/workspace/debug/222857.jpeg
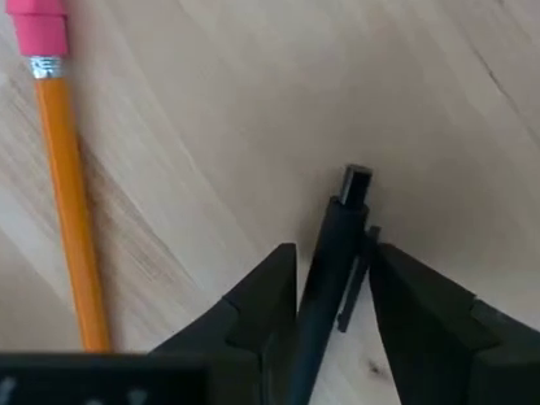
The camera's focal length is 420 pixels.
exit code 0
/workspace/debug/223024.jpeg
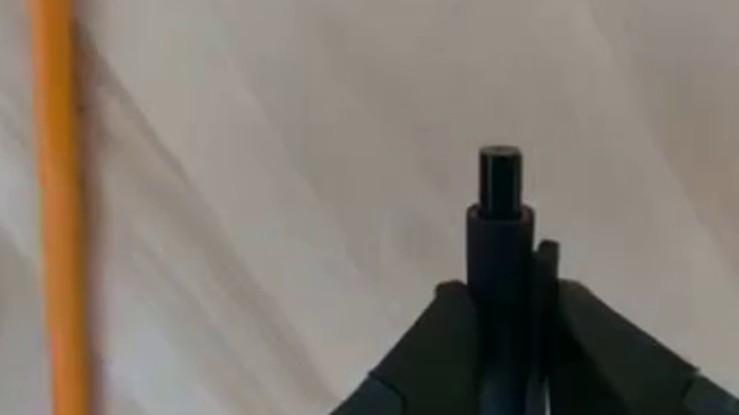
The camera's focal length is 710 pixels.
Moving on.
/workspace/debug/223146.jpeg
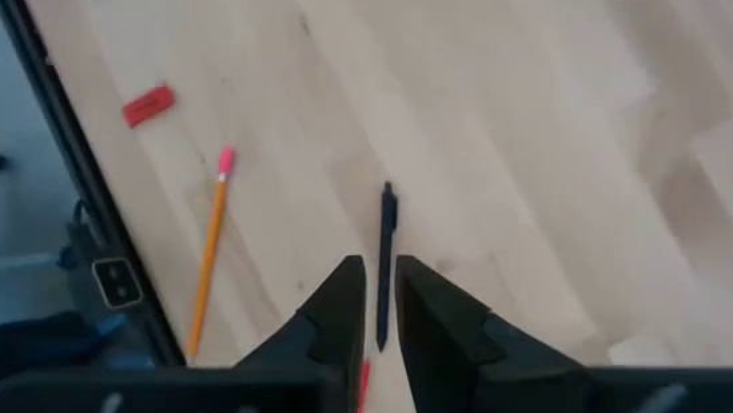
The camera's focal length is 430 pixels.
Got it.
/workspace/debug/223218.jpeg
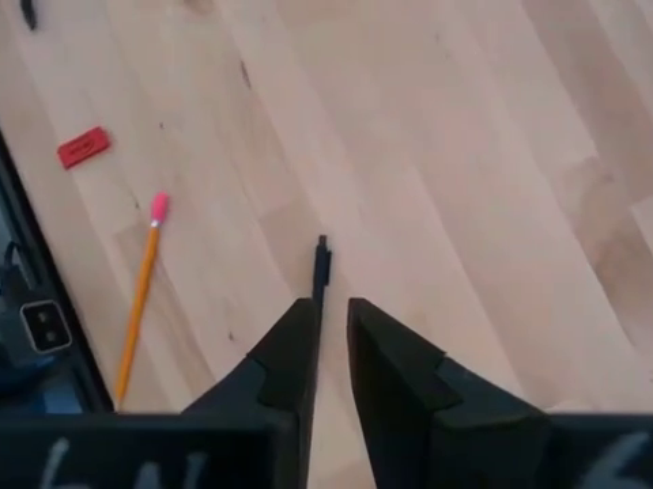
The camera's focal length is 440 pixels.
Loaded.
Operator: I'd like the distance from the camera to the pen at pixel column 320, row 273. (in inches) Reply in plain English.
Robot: Roughly 15.0 inches.
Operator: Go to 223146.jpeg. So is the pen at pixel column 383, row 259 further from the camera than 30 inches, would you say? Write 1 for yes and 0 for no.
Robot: 0
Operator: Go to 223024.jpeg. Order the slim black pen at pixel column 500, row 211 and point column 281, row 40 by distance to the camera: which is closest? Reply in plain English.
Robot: Should be the slim black pen at pixel column 500, row 211.
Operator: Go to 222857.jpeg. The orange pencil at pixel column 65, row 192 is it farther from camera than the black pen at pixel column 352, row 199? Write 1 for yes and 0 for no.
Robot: 1
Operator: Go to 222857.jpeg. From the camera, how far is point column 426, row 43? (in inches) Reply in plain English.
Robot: About 3.4 inches from the camera.
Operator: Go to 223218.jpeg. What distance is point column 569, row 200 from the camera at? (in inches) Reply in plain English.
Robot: 15.0 inches.
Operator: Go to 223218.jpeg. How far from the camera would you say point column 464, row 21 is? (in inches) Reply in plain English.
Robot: About 15.3 inches from the camera.
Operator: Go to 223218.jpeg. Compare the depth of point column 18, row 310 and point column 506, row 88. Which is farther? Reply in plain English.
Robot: Point column 506, row 88 sits farther back.
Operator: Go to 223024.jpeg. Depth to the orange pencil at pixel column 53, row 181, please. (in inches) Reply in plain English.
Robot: Roughly 6.5 inches from the viewpoint.
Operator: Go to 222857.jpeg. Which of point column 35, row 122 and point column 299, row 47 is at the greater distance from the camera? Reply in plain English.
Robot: It's point column 35, row 122.
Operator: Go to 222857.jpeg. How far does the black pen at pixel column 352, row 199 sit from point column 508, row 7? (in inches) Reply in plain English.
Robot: About 2.0 inches.
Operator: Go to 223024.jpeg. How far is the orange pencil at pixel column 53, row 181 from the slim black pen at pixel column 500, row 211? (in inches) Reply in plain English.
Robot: Approximately 4.4 inches.
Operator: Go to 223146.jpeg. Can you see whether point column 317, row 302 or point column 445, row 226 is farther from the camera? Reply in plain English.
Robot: I'd go with point column 445, row 226.
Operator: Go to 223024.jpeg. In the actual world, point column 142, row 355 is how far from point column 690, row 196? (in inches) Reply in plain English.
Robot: Best guess: 5.3 inches.
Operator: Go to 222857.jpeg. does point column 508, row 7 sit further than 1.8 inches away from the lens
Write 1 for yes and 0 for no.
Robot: 1
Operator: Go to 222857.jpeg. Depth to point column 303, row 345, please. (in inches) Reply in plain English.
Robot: The camera is 4.3 inches from point column 303, row 345.
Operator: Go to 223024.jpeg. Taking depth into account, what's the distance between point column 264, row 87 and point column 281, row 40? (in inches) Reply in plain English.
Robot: roughly 0.4 inches
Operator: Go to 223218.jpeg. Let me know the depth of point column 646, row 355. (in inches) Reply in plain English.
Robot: Roughly 14.8 inches.
